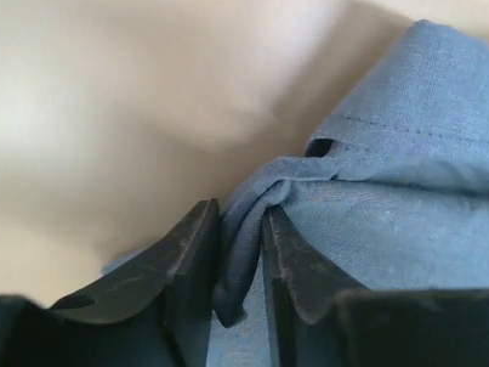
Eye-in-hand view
The distance separating the grey shirt seen at <471, 167> from the fingertips is 2.9 inches.
